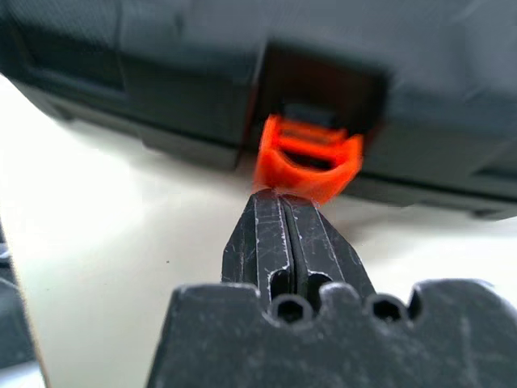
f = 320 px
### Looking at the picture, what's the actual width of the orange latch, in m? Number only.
0.025

